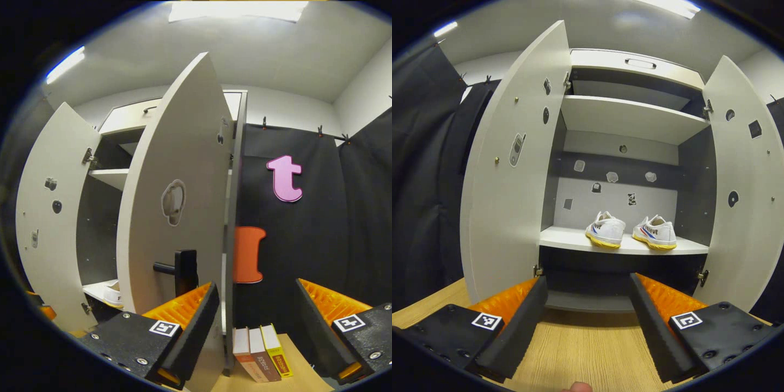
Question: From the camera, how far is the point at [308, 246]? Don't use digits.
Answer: Sixty-three centimetres

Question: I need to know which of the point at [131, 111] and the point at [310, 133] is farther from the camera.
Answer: The point at [310, 133]

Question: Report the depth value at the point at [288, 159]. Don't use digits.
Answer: Eighty centimetres

